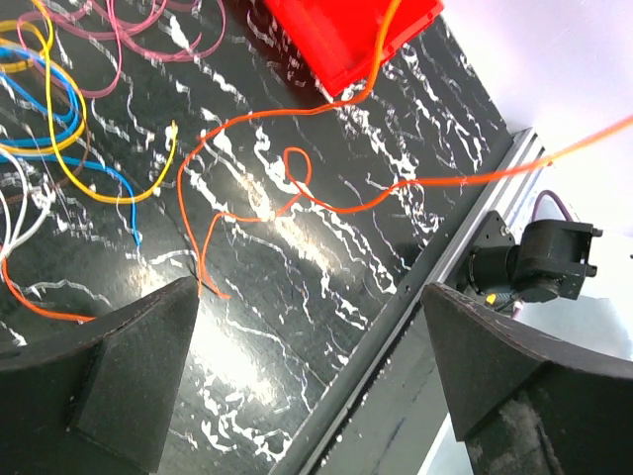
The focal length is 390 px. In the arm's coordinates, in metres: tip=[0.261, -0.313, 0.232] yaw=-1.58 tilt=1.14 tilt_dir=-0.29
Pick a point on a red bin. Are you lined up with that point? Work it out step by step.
Red bin: pixel (332, 32)
Going straight down, the gripper lands at: (181, 303)
Offset right in the picture ≈ 0.144 m
Offset up in the picture ≈ 0.322 m
Picture right, in the arm's axes = (cos(yaw), sin(yaw)) = (cos(-1.58), sin(-1.58)) = (-0.009, -1.000)
Picture up, in the arm's axes = (-sin(yaw), cos(yaw)) = (1.000, -0.009)
Move = offset right * picture right + offset up * picture up = 0.144 * (-0.009, -1.000) + 0.322 * (1.000, -0.009) = (0.321, -0.147) m
New position = tip + move = (0.261, -0.313) + (0.321, -0.147) = (0.582, -0.460) m
Length of the move = sqrt(0.321^2 + (-0.147)^2) = 0.353 m
Lined up (within 0.02 m)? 0.353 >= 0.02, so no
